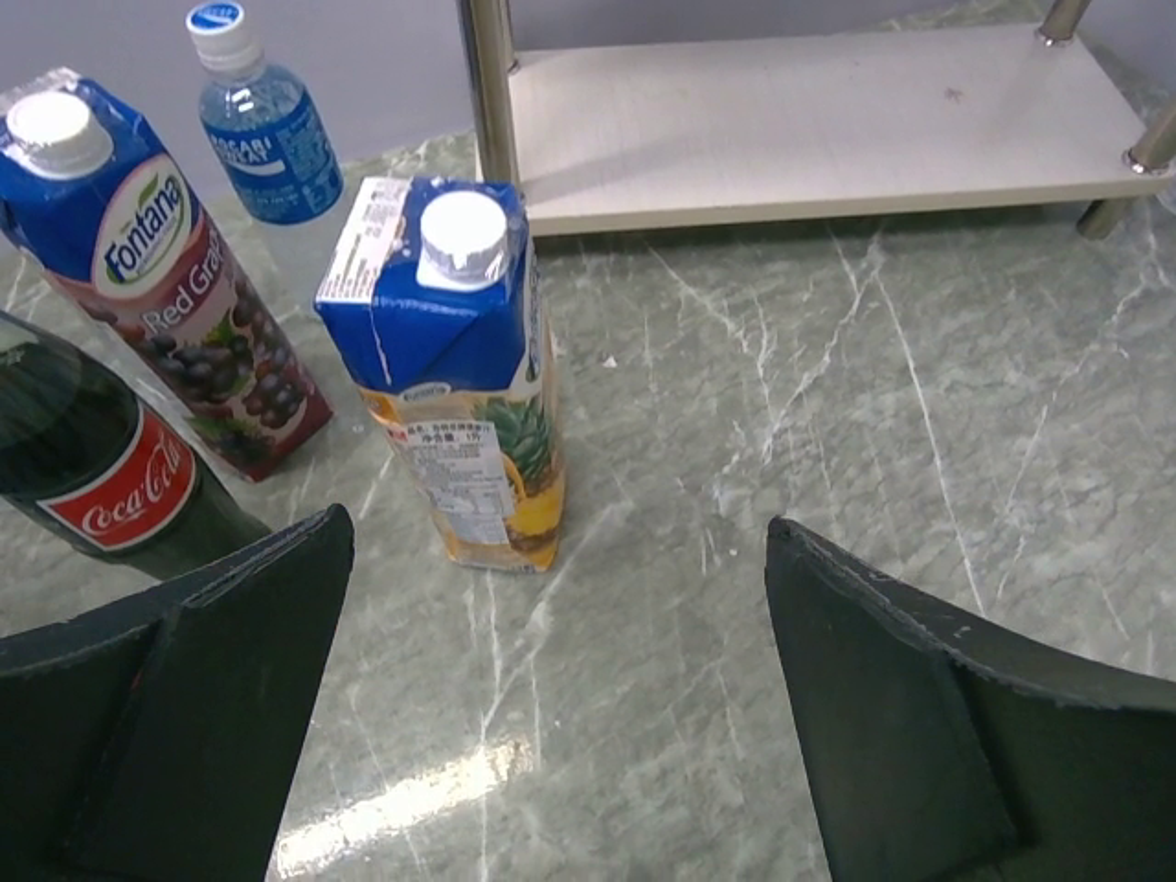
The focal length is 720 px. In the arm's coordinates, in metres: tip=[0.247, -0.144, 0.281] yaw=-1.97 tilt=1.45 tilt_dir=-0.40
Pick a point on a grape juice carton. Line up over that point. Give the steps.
Grape juice carton: at (166, 276)
Spot straight below the gripper: (570, 755)
Gap right in the picture ≈ -0.189 m
Gap up in the picture ≈ 0.173 m
Picture right, in the arm's axes = (cos(yaw), sin(yaw)) = (cos(-1.97), sin(-1.97)) = (-0.389, -0.921)
Picture up, in the arm's axes = (-sin(yaw), cos(yaw)) = (0.921, -0.389)
Move = gap right * picture right + gap up * picture up = -0.189 * (-0.389, -0.921) + 0.173 * (0.921, -0.389) = (0.233, 0.107) m
New position = tip + move = (0.247, -0.144) + (0.233, 0.107) = (0.480, -0.037) m
Length of the move = sqrt(0.233^2 + 0.107^2) = 0.256 m
Lined up before moving (within 0.02 m)? 0.256 >= 0.02, so no
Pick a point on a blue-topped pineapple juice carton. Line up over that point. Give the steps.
Blue-topped pineapple juice carton: at (460, 368)
Spot straight below the gripper: (570, 755)
Gap right in the picture ≈ -0.040 m
Gap up in the picture ≈ 0.097 m
Picture right, in the arm's axes = (cos(yaw), sin(yaw)) = (cos(-1.97), sin(-1.97)) = (-0.389, -0.921)
Picture up, in the arm's axes = (-sin(yaw), cos(yaw)) = (0.921, -0.389)
Move = gap right * picture right + gap up * picture up = -0.040 * (-0.389, -0.921) + 0.097 * (0.921, -0.389) = (0.105, -0.001) m
New position = tip + move = (0.247, -0.144) + (0.105, -0.001) = (0.352, -0.145) m
Length of the move = sqrt(0.105^2 + (-0.001)^2) = 0.105 m
Lined up before moving (within 0.02 m)? 0.105 >= 0.02, so no
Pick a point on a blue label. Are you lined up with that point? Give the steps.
Blue label: at (267, 129)
Spot straight below the gripper: (570, 755)
Gap right in the picture ≈ -0.174 m
Gap up in the picture ≈ 0.290 m
Picture right, in the arm's axes = (cos(yaw), sin(yaw)) = (cos(-1.97), sin(-1.97)) = (-0.389, -0.921)
Picture up, in the arm's axes = (-sin(yaw), cos(yaw)) = (0.921, -0.389)
Move = gap right * picture right + gap up * picture up = -0.174 * (-0.389, -0.921) + 0.290 * (0.921, -0.389) = (0.335, 0.047) m
New position = tip + move = (0.247, -0.144) + (0.335, 0.047) = (0.582, -0.097) m
Length of the move = sqrt(0.335^2 + 0.047^2) = 0.338 m
Lined up (within 0.02 m)? 0.338 >= 0.02, so no
